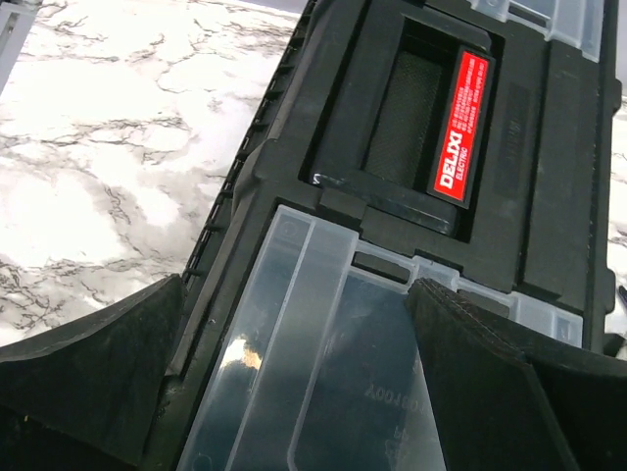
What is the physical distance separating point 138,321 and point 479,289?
0.399 feet

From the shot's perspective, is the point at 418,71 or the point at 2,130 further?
the point at 2,130

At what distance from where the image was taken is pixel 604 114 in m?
0.188

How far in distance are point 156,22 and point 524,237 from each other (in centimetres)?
43.1

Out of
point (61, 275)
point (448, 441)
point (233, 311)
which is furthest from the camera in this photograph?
point (61, 275)

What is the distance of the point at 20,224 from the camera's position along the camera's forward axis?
325 millimetres

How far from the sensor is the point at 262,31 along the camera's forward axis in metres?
0.430

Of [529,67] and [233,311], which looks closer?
[233,311]

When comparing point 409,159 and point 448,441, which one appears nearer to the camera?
point 448,441

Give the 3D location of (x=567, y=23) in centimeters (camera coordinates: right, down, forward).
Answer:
(13.7, -11.8, 20.7)

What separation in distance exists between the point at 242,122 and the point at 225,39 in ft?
0.347

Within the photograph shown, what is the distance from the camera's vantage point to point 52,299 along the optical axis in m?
0.313

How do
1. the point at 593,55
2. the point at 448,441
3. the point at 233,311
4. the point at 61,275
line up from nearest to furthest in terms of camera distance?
the point at 448,441 → the point at 233,311 → the point at 593,55 → the point at 61,275

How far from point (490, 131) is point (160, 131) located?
0.312 metres

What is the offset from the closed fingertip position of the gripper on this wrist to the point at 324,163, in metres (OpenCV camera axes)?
(0.010, -0.049, 0.000)

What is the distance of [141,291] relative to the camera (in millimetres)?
125

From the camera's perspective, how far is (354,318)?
0.453ft

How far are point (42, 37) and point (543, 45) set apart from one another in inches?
17.53

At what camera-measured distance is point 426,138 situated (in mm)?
172

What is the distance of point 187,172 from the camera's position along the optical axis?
0.366 m

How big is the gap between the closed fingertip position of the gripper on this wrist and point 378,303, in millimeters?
31

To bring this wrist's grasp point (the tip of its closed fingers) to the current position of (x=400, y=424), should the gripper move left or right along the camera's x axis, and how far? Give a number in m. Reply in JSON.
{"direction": "right", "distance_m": 0.036}

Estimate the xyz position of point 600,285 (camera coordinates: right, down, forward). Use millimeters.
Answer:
(118, 19, 158)

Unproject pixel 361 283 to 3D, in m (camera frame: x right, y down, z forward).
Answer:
(0.017, 0.016, 0.141)

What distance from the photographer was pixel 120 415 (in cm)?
9.9

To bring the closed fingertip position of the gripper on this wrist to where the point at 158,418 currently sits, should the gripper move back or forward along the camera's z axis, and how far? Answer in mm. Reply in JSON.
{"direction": "back", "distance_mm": 26}

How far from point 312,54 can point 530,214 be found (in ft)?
0.378
